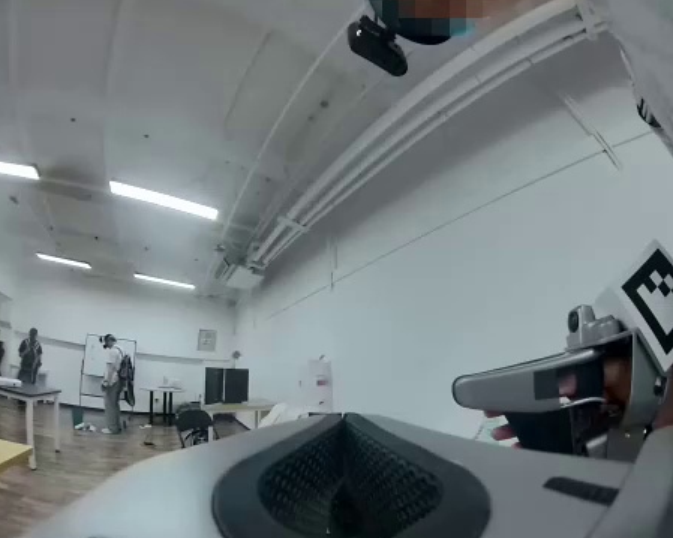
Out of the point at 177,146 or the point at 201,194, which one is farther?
the point at 201,194

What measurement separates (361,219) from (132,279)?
5.60 metres

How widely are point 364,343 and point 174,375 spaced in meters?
5.24

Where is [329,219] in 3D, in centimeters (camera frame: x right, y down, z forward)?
(-9.9, -65.4, 299.0)

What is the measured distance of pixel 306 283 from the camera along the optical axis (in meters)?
3.01

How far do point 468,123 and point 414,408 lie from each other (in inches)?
91.04

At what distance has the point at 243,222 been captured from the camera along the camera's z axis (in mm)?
3746

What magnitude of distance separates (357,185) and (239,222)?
2472 mm

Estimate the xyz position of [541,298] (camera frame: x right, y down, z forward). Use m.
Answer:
(1.102, 0.121, 0.956)

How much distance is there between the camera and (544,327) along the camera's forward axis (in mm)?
900

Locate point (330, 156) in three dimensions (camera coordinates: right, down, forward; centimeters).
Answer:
(-7.5, -137.1, 267.4)

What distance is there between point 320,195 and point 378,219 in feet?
2.17

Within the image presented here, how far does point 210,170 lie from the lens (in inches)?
109.00

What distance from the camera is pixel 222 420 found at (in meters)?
4.28

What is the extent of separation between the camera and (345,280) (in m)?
2.35

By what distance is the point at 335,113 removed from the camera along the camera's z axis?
2358mm

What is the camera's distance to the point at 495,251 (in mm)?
1243

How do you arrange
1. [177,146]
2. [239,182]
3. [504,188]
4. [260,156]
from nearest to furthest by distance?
[504,188] → [260,156] → [177,146] → [239,182]

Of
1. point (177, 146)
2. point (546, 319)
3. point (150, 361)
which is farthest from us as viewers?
point (150, 361)

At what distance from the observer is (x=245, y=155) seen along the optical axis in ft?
8.58

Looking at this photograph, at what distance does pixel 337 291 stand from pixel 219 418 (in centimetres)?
476.5

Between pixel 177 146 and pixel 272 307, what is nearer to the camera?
pixel 177 146

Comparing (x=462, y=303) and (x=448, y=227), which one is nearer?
(x=462, y=303)
